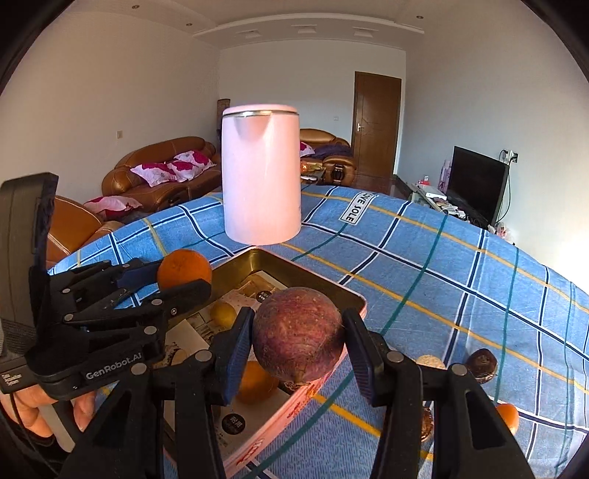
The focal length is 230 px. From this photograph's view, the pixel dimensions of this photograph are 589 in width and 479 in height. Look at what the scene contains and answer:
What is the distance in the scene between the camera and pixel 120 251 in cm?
29.3

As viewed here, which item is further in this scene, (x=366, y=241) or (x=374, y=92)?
(x=374, y=92)

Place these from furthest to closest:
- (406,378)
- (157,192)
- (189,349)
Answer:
(157,192) > (189,349) > (406,378)

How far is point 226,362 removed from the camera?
0.07 meters

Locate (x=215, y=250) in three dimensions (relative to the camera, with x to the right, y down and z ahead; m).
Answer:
(-0.127, -0.005, 0.337)

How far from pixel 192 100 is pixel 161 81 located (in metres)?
0.77

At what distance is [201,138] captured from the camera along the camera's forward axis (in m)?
3.01

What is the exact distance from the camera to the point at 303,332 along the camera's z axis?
0.09 m

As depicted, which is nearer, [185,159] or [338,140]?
[185,159]

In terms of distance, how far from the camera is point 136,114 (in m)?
1.89

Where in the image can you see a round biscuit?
[429,361]

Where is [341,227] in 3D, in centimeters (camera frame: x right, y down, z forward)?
(7.7, -4.6, 39.0)

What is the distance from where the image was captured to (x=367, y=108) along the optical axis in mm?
3372

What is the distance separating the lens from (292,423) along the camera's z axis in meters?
0.14

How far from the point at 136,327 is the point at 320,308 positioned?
0.10 metres

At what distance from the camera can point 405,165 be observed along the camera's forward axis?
11.126 feet

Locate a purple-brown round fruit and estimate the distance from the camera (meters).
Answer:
[298,341], 0.091 meters

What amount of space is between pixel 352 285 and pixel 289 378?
0.20 meters

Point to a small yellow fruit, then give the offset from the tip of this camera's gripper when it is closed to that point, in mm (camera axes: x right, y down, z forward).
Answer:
(224, 314), offset (-72, 23, 78)

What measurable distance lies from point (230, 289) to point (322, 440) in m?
0.19
